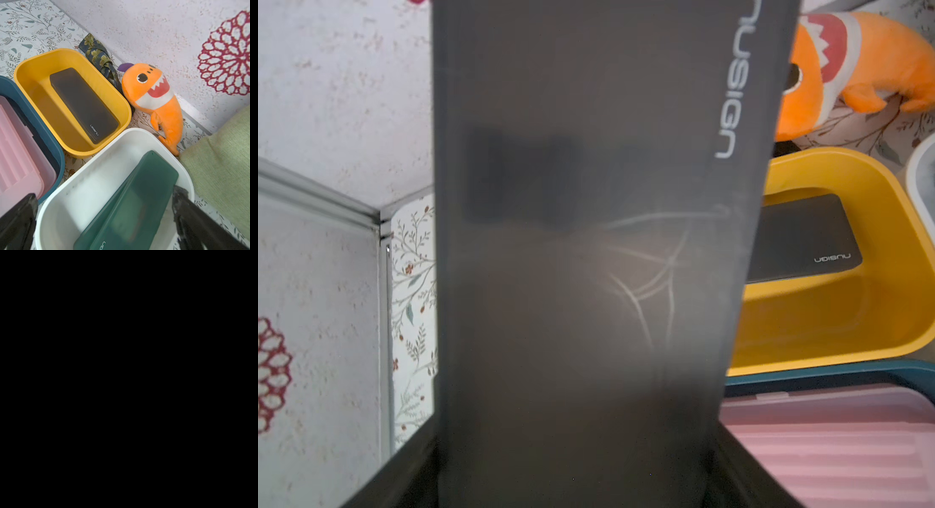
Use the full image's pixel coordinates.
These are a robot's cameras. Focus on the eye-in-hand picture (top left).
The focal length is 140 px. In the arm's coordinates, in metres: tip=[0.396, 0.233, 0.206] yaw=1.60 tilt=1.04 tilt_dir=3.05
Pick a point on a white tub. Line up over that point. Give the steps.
White tub: at (91, 188)
Spot straight below the gripper: (84, 211)
Error right in the image ~ 0.010 m
Error up in the image ~ 0.035 m
Image right, in the arm's axes = (cos(yaw), sin(yaw)) = (cos(1.60), sin(1.60)) = (-0.029, 1.000)
Image up, in the arm's axes = (-sin(yaw), cos(yaw)) = (-1.000, -0.029)
Move = error right * image right + error up * image up = 0.010 * (-0.029, 1.000) + 0.035 * (-1.000, -0.029) = (-0.035, 0.009) m
Goal = tip + move = (0.396, 0.233) + (-0.035, 0.009) = (0.361, 0.242) m
Length of the move = sqrt((-0.035)**2 + 0.009**2) = 0.036 m
Lined up to begin with (within 0.02 m)? 0.036 >= 0.02, so no
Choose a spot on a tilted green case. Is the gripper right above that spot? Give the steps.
Tilted green case: at (134, 199)
Spot straight below the gripper: (84, 211)
Error right in the image ~ 0.079 m
Error up in the image ~ 0.017 m
Image right, in the arm's axes = (cos(yaw), sin(yaw)) = (cos(1.60), sin(1.60)) = (-0.029, 1.000)
Image up, in the arm's axes = (-sin(yaw), cos(yaw)) = (-1.000, -0.029)
Move = error right * image right + error up * image up = 0.079 * (-0.029, 1.000) + 0.017 * (-1.000, -0.029) = (-0.019, 0.079) m
Goal = tip + move = (0.396, 0.233) + (-0.019, 0.079) = (0.377, 0.312) m
Length of the move = sqrt((-0.019)**2 + 0.079**2) = 0.081 m
Lined up (within 0.02 m)? 0.081 >= 0.02, so no
